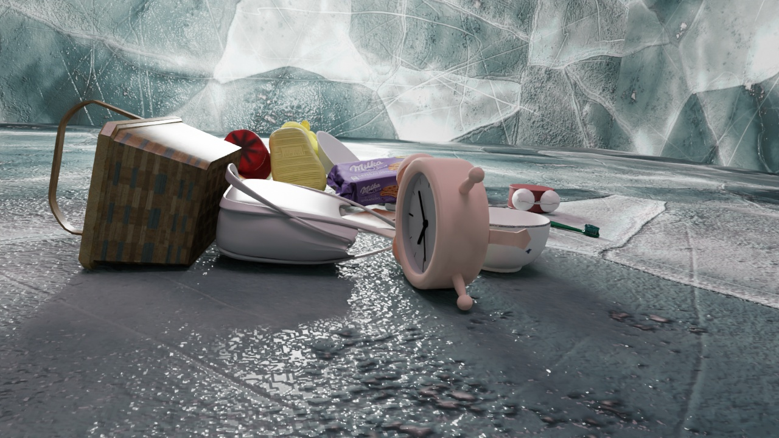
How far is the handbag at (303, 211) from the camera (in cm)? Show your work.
Opposite edges: (222, 198), (389, 249)
Actual size ≈ 21.1 cm
Apparent size = √((389 - 222)² + (249 - 198)²) = 175 px
Focal length ≈ 560 px
Distance from the camera = focal length · actual size / apparent size = 560 · 21.1 / 175 = 67.5 cm
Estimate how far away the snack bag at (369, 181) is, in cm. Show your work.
Opposite edges: (327, 184), (397, 180)
Actual size ≈ 12.3 cm
Apparent size = √((397 - 327)² + (184 - 180)²) = 70 px
Distance from the camera = focal length · actual size / apparent size = 560 · 12.3 / 70 = 98.4 cm
